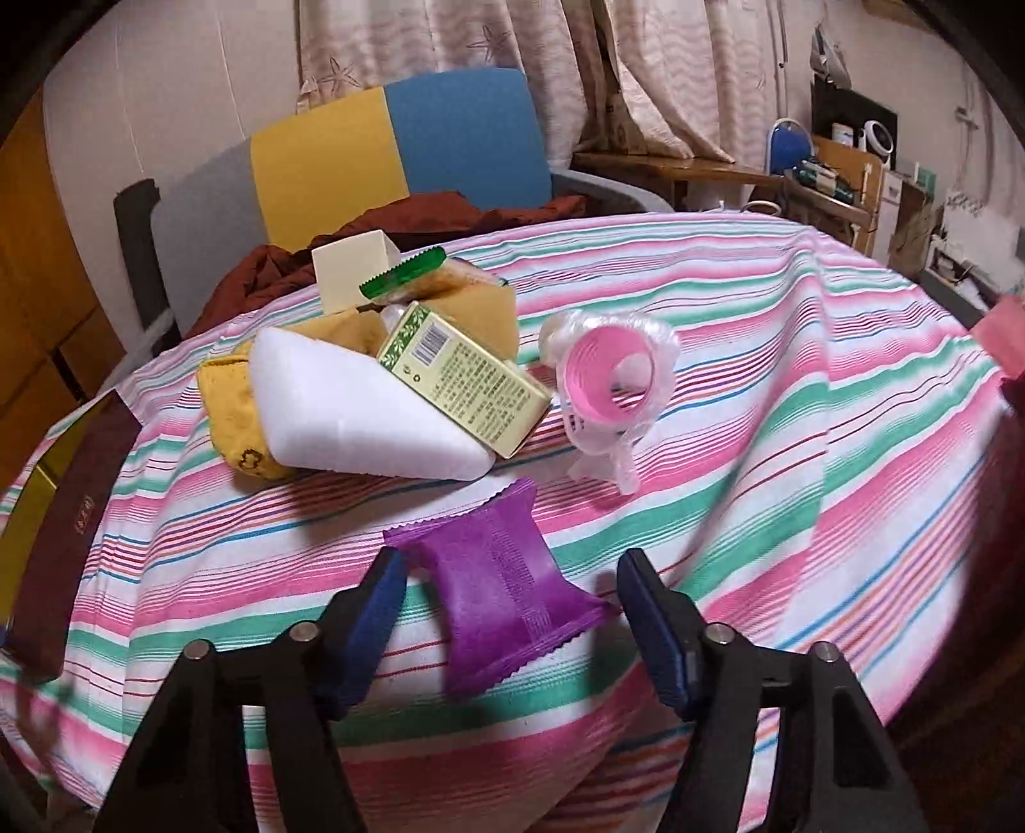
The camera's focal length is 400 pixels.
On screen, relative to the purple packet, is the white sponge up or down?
Up

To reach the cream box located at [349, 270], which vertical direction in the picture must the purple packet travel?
Up

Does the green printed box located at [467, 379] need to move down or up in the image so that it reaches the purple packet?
Down

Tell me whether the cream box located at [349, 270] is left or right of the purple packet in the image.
Left

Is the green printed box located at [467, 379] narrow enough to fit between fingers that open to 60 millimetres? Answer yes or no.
Yes

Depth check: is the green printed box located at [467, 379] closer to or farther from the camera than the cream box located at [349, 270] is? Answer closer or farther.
Closer

